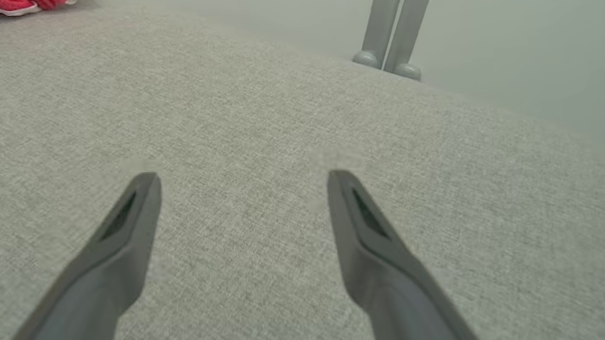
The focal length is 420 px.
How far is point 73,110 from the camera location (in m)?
0.23

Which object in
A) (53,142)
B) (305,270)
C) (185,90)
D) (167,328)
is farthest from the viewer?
(185,90)

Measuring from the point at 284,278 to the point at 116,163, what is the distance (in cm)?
10.3

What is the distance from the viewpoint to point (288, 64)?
0.32 m

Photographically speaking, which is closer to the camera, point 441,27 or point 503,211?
point 503,211

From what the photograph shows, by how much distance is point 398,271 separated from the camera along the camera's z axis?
8.2 cm

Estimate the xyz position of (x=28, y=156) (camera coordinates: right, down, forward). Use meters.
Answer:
(-0.141, -0.006, 0.195)

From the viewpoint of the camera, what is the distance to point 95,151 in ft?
0.67

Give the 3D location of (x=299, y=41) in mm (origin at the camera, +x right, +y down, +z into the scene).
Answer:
(-7, -216, 706)

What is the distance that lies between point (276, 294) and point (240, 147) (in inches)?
3.50

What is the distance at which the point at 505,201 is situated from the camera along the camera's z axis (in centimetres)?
22.4

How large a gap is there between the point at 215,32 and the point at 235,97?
11.9 cm

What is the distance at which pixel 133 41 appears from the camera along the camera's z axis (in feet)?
1.03

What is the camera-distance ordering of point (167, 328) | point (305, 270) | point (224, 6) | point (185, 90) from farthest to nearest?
point (224, 6) > point (185, 90) > point (305, 270) > point (167, 328)

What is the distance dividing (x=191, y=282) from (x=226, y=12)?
661 millimetres

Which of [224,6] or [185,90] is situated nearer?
[185,90]

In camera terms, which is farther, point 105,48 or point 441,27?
point 441,27

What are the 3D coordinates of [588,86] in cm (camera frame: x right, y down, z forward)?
(35.9, -10.7, 58.9)

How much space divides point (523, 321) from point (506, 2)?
0.51 metres

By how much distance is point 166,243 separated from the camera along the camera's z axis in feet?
0.55

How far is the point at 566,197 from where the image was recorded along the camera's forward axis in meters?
0.24

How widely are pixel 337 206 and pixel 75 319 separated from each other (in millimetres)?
61

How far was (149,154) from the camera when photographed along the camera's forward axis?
208mm
